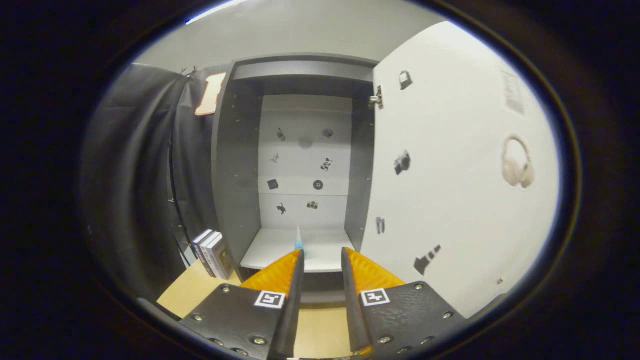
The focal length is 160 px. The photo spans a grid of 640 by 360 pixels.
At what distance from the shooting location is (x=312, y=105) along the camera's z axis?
587mm

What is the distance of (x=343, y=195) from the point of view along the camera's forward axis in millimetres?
658

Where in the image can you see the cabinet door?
[465,200]

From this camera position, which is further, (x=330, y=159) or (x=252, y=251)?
(x=330, y=159)

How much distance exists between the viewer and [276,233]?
59.2cm

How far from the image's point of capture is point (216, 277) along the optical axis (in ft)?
1.719

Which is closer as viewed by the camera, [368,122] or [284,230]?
[368,122]

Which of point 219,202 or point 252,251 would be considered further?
point 252,251

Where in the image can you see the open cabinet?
(235,165)

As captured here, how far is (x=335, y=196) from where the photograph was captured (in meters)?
0.657

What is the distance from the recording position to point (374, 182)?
1.231 feet

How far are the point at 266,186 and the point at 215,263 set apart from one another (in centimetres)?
45.6

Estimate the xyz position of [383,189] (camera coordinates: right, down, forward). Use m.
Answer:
(0.124, 0.008, 0.327)

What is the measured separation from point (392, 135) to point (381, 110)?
90 millimetres

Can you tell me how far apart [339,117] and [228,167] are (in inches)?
18.49

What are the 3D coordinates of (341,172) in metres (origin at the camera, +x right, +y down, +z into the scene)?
(0.069, -0.065, 0.643)

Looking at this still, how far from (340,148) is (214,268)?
808 millimetres

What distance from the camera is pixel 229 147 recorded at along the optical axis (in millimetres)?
367

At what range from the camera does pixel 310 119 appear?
0.599 meters
